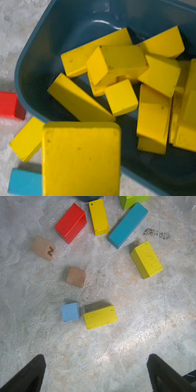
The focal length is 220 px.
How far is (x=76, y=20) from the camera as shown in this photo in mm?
291

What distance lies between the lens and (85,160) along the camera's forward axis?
78 millimetres

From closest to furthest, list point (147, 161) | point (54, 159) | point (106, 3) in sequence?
point (54, 159), point (147, 161), point (106, 3)

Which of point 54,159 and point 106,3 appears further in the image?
point 106,3

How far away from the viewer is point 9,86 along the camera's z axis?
0.285 metres

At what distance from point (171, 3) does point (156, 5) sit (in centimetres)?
1.5

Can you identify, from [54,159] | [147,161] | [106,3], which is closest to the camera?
[54,159]

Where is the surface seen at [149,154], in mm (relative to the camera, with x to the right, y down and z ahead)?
(57, 61, 250)

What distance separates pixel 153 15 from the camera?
9.74 inches

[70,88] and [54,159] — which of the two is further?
[70,88]

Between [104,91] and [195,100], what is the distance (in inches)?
3.56

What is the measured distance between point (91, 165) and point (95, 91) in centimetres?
18.1

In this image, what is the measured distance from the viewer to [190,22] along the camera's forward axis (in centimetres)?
23.3

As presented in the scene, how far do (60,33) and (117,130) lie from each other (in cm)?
21.8

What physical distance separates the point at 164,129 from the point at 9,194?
198 millimetres

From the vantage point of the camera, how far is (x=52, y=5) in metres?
0.241

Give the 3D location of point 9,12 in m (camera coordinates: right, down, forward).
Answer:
(-0.133, -0.117, 0.314)

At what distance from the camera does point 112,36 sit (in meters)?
0.274

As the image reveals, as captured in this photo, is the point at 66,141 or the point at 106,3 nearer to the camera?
the point at 66,141

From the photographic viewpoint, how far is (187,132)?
0.228m

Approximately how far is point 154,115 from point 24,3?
0.236 meters

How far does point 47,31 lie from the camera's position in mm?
248

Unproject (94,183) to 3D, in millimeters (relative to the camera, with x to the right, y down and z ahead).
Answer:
(-1, 30, 79)
